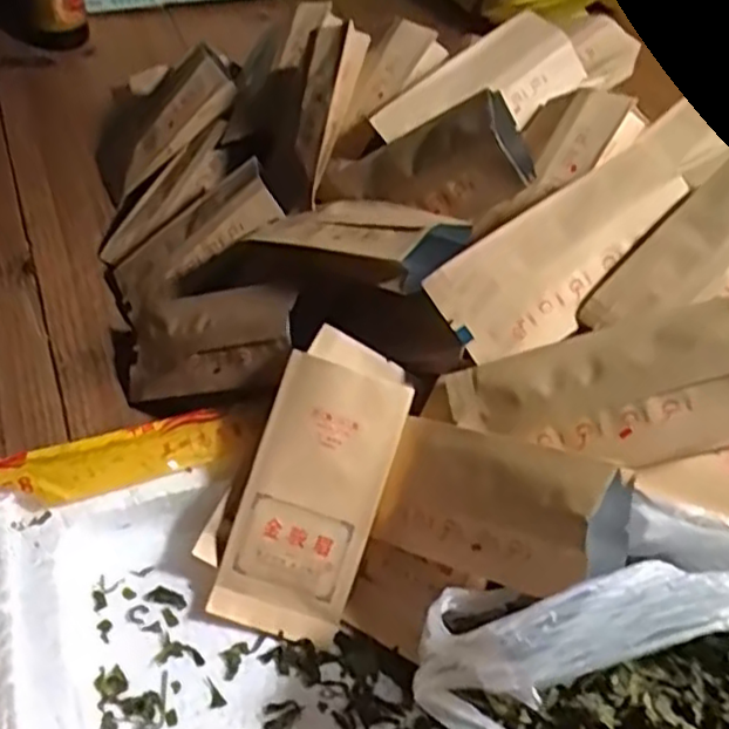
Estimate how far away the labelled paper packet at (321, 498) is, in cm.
31.2
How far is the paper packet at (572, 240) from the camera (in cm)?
32.0
